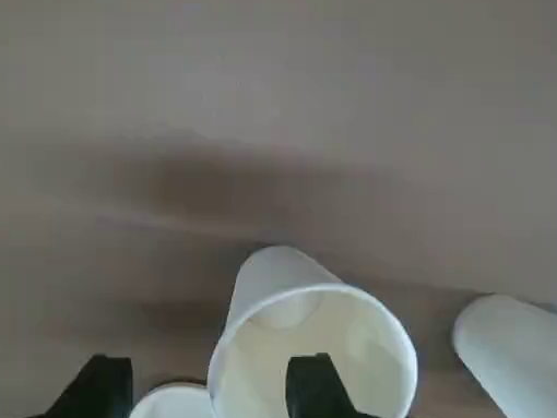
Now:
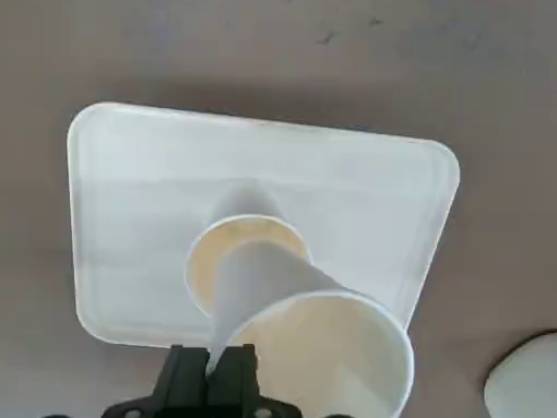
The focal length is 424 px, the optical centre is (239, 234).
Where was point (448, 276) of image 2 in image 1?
out of view
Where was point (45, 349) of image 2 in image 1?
out of view
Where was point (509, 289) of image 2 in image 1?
out of view
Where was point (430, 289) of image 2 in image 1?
out of view
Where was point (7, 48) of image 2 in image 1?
[75, 315]
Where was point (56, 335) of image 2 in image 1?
out of view
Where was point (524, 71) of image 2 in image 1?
out of view
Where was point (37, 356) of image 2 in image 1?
out of view
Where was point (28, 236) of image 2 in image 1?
out of view
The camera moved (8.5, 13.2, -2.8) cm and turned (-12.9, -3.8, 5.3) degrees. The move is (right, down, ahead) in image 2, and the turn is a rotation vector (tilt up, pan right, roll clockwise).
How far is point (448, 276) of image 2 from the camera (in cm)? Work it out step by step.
Match in image 1: out of view, so can't triangulate
Depth by eye ~ 38.2 cm
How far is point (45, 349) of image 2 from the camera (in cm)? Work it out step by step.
Match in image 1: out of view, so can't triangulate
Depth by eye ~ 41.3 cm
